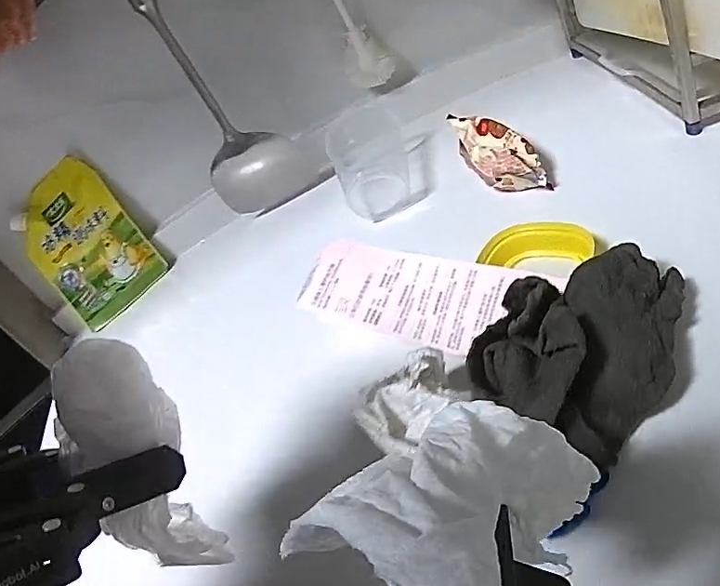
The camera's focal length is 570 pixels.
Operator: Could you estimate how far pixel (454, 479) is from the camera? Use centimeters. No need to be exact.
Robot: Approximately 11 centimeters.
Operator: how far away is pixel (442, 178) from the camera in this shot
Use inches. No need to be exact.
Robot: Estimated at 18 inches.
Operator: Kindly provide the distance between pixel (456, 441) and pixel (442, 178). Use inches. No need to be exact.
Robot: I'd say 15 inches.
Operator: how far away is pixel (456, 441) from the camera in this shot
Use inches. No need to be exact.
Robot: 5 inches or so.
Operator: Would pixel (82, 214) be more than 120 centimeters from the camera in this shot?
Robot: no
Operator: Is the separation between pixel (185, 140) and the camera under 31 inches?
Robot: yes
